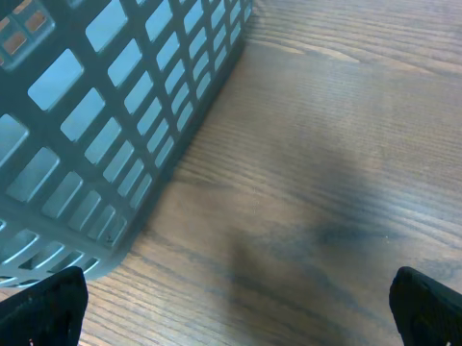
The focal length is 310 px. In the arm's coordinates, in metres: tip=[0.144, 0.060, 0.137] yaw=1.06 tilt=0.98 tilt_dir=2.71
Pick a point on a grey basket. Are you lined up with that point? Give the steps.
Grey basket: at (75, 82)
Where the gripper would land, going straight down: (257, 322)
Gap right in the picture ≈ -0.070 m
Gap up in the picture ≈ 0.082 m
Picture right, in the arm's axes = (cos(yaw), sin(yaw)) = (cos(1.06), sin(1.06)) = (0.489, 0.872)
Picture up, in the arm's axes = (-sin(yaw), cos(yaw)) = (-0.872, 0.489)
Move = gap right × picture right + gap up × picture up = -0.070 × (0.489, 0.872) + 0.082 × (-0.872, 0.489) = (-0.106, -0.021) m
New position = tip + move = (0.144, 0.060) + (-0.106, -0.021) = (0.038, 0.039) m
Length of the move = √((-0.106)² + (-0.021)²) = 0.108 m
Lined up (within 0.02 m)? 0.108 ≥ 0.02, so no
